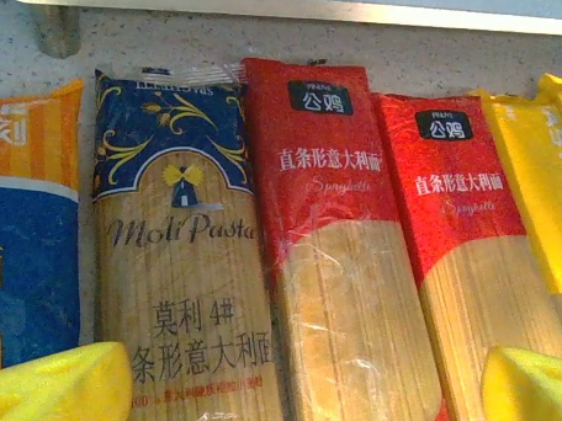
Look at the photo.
Q1. What distance separates the spot at x=212, y=137 from the camera? A rough figure will do. Don't use digits.
A1. Twenty-four centimetres

Q2. does the camera sit more than 10 centimetres from the blue-and-tan pack at x=194, y=308
Yes or no?
A2. Yes

Q3. the depth at the spot at x=215, y=412? A rough figure will do. Don't use digits.
A3. Twenty centimetres

Q4. Has the spot at x=219, y=30 got more than 20 centimetres of space between it and the camera? Yes or no?
A4. Yes

Q5. Between the spot at x=215, y=412 and the blue-and-tan pack at x=194, y=308, what's the distance? A rough figure will do. Don't use digits.
A5. Four centimetres

